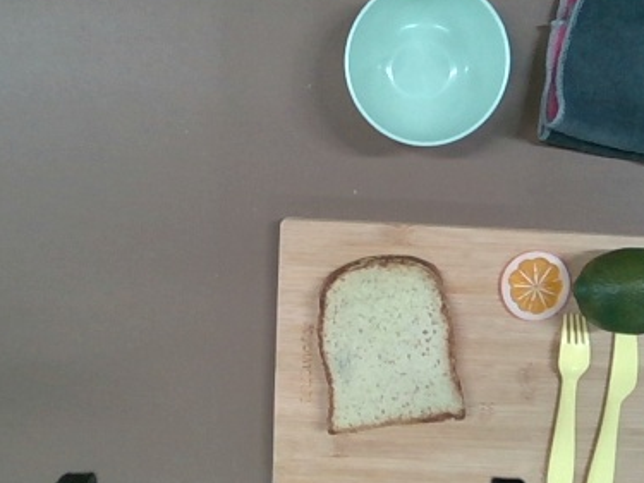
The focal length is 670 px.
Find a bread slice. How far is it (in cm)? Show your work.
Pixel: (383, 325)
Edge pixels: (377, 257), (397, 423)
Span in the image = √((397 − 377)² + (423 − 257)²) = 167 px
Real span ≈ 14.4 cm
Depth = focal length × real span ÷ span in the image = 670 × 14.4 ÷ 167 = 57.8 cm
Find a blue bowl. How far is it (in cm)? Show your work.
Pixel: (426, 55)
Edge pixels: (346, 61), (509, 61)
Span in the image = 509 − 346 = 163 px
Real span ≈ 11.9 cm
Depth = focal length × real span ÷ span in the image = 670 × 11.9 ÷ 163 = 48.9 cm
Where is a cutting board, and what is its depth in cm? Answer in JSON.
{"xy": [445, 459], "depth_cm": 57.5}
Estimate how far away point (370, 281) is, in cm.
54.9
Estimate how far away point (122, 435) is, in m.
0.587
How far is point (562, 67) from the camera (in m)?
0.510
